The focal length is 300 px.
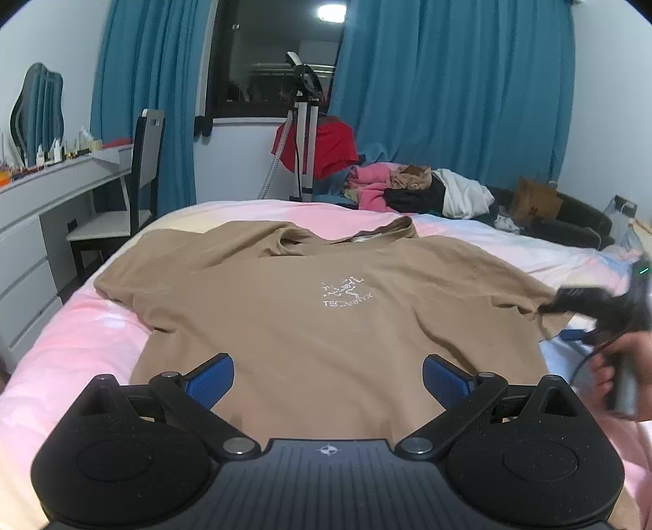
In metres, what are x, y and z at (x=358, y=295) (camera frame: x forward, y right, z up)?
(0.376, 0.038, -0.014)

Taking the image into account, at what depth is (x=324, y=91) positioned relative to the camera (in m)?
1.464

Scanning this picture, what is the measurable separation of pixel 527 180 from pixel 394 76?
955 millimetres

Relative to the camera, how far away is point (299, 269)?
0.418 metres

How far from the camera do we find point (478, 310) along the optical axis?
35.8 cm

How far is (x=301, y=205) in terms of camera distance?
25.05 inches

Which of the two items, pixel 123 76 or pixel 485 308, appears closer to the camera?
pixel 485 308

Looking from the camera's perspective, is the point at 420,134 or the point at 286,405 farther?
the point at 420,134

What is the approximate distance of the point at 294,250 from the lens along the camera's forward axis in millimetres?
459

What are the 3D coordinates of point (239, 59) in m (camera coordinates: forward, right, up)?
(1.431, -0.543, 1.371)

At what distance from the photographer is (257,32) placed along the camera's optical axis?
135.0 cm

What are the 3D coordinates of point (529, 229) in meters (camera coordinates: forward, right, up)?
(1.143, 0.910, 0.243)

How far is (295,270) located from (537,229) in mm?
1208

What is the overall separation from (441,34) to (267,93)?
1094 millimetres

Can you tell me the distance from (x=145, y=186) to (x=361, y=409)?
1540mm

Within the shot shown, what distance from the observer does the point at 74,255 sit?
105.8 centimetres

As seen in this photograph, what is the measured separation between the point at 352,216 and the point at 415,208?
74.3 centimetres

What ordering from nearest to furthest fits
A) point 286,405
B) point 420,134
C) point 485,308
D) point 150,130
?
point 286,405, point 485,308, point 150,130, point 420,134

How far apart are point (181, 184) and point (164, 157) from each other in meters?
0.198

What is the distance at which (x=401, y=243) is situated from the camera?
1.556ft

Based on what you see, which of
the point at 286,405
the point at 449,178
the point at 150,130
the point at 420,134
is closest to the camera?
the point at 286,405

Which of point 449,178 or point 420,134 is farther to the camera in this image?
point 420,134

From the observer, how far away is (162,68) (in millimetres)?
1179
